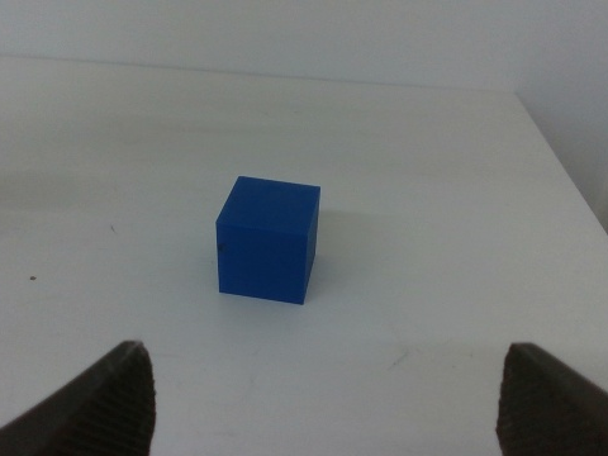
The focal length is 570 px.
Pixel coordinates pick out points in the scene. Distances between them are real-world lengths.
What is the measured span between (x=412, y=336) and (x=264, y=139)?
24.8cm

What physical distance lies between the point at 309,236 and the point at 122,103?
0.319 m

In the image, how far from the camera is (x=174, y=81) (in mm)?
597

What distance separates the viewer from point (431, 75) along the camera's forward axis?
0.611m

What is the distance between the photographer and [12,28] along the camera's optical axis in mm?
608

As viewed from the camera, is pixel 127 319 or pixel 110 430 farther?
pixel 127 319

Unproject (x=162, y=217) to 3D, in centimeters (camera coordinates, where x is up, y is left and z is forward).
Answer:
(0.7, 9.6, 38.9)

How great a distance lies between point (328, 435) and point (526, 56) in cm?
48.5

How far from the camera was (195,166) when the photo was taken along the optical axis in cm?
44.9

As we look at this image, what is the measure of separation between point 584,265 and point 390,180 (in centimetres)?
14.9

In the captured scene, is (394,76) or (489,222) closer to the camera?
(489,222)

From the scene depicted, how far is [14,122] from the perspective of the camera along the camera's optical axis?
49.5cm

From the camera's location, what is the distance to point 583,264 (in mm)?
372

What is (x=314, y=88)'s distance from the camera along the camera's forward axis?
602 millimetres

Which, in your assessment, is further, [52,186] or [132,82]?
[132,82]

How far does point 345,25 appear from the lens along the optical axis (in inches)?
23.13

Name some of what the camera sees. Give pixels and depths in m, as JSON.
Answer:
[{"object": "blue cube", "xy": [265, 238], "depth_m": 0.300}]

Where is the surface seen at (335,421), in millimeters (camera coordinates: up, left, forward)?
(-88, -14, 261)
